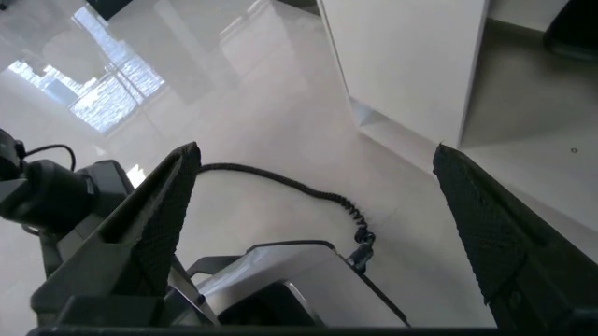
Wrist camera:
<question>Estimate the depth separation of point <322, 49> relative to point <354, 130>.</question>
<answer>165 mm</answer>
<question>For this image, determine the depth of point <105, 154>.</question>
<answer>893 mm</answer>
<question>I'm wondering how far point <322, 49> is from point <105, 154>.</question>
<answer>693 mm</answer>
